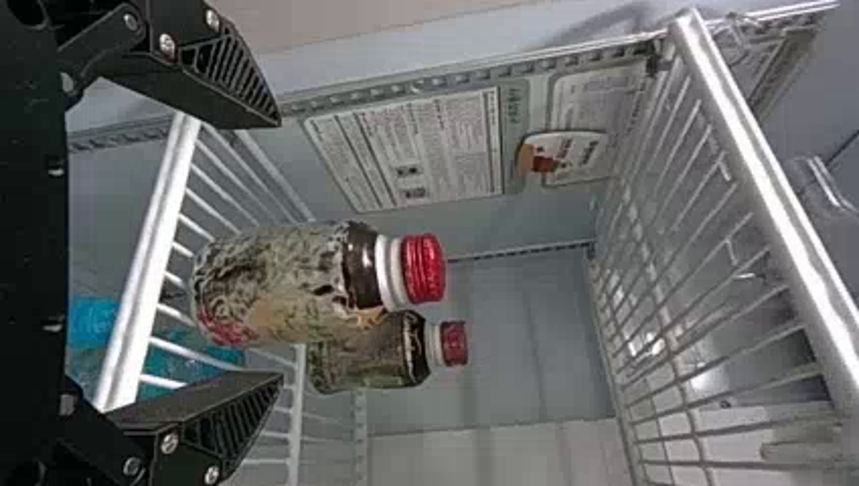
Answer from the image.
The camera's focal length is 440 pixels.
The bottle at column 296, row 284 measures 6.0 centimeters across.
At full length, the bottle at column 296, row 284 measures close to 13.0 centimeters.
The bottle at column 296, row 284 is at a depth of 21.7 centimeters.
